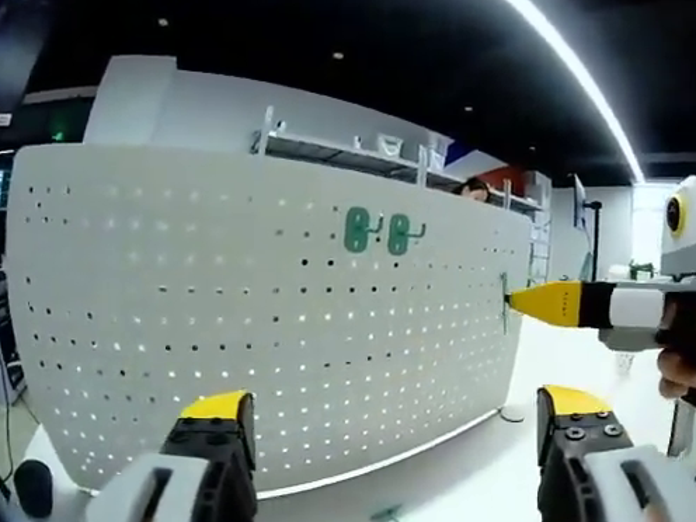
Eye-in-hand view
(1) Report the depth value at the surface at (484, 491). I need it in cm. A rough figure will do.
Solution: Its depth is about 26 centimetres.
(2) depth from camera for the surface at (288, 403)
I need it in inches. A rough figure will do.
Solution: Estimated at 11 inches.
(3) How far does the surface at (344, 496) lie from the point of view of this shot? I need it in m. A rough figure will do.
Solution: It's about 0.28 metres away.
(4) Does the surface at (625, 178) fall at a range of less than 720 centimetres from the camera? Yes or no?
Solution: Yes
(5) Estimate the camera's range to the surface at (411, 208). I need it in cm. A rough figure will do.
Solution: The depth is 32 centimetres.
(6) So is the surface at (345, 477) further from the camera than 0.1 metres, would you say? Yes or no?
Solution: Yes
